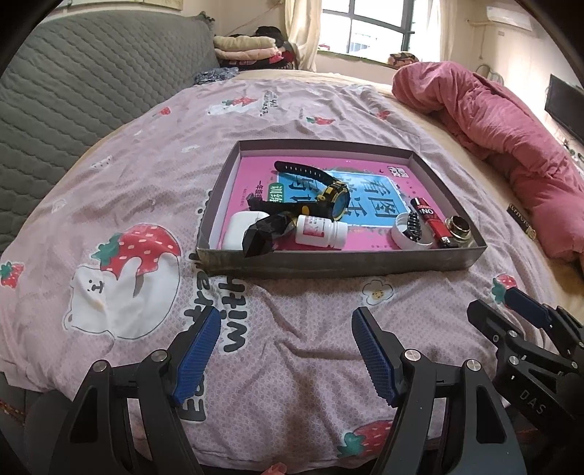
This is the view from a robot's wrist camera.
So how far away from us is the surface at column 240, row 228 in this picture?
approx. 20.5 cm

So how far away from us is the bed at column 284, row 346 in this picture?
approx. 15.8 cm

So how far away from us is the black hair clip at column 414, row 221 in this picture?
approx. 20.8 cm

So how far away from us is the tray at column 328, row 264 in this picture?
approx. 18.7 cm

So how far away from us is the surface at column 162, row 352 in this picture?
approx. 7.0 cm

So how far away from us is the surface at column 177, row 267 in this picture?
approx. 18.9 cm

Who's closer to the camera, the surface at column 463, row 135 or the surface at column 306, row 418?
the surface at column 306, row 418

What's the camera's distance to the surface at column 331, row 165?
approx. 32.4 cm

